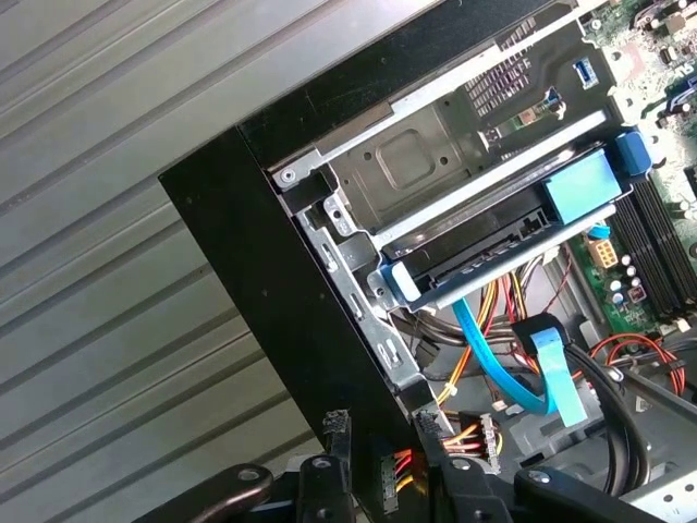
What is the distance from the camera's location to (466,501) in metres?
0.09

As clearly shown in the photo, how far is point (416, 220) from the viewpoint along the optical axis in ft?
0.58

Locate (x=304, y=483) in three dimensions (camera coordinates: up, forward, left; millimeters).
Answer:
(-50, 99, 10)

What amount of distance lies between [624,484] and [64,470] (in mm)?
409

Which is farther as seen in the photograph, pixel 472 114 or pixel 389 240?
pixel 472 114

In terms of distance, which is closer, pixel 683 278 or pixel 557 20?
pixel 557 20

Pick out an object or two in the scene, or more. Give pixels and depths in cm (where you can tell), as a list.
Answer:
- low metal cage [414, 163]: 32.4 cm
- small black connector [387, 479]: 15.8 cm
- disk [490, 245]: 18.1 cm
- blue flat cable [496, 361]

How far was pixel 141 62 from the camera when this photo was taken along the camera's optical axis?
313mm

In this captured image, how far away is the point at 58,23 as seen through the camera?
308mm

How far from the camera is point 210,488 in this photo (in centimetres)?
9.6

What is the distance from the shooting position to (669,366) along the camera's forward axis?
28.6 centimetres

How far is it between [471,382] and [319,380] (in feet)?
0.70

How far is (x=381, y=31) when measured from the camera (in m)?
0.31

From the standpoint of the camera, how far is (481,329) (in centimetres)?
27.0

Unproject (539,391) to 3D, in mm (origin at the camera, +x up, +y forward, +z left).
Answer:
(-89, 304, -136)

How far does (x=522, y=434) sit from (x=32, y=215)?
1.291 ft

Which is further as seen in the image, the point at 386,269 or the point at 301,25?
the point at 301,25

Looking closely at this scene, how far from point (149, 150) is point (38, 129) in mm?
83
